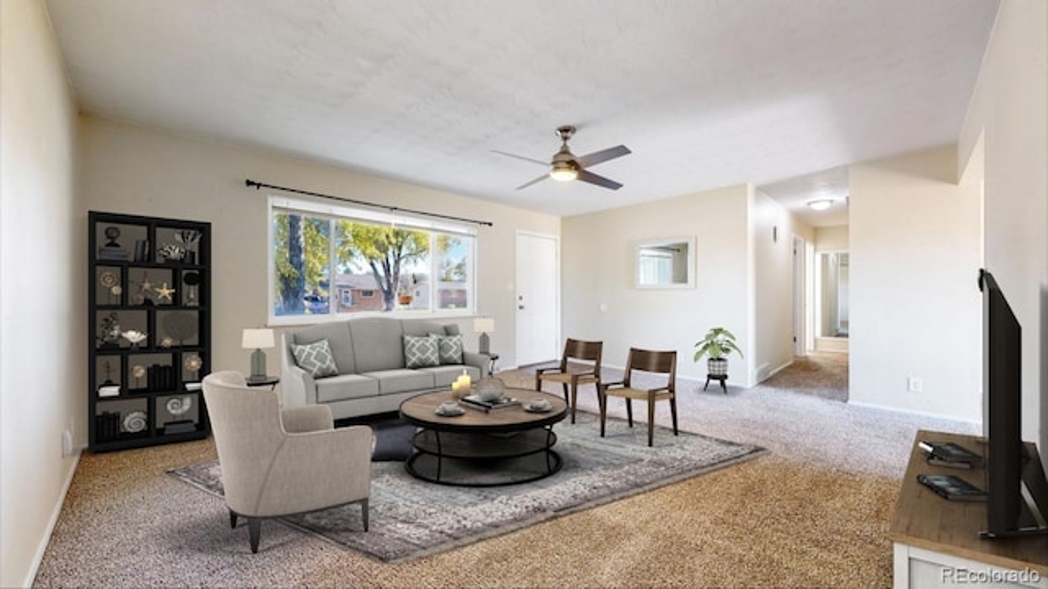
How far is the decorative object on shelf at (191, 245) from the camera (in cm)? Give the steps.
Edge pixels: (190, 229), (190, 264)
Real span ≈ 30.7 cm
Span in the image = 264 − 229 = 35 px
Focal length ≈ 510 px
Distance from the camera = focal length × real span / span in the image = 510 × 30.7 / 35 = 447.3 cm
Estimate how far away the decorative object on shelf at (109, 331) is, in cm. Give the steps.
Edge pixels: (110, 311), (109, 346)
Real span ≈ 28.7 cm
Span in the image = √((110 − 109)² + (346 − 311)²) = 35 px
Distance from the camera = focal length × real span / span in the image = 510 × 28.7 / 35 = 418.2 cm
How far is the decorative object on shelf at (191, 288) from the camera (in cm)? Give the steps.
Edge pixels: (191, 270), (191, 306)
Real span ≈ 31.7 cm
Span in the image = 306 − 270 = 36 px
Distance from the camera = focal length × real span / span in the image = 510 × 31.7 / 36 = 449.1 cm
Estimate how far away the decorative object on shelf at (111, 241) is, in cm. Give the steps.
Edge pixels: (113, 225), (113, 260)
Real span ≈ 28.0 cm
Span in the image = 260 − 225 = 35 px
Distance from the camera = focal length × real span / span in the image = 510 × 28.0 / 35 = 408.0 cm
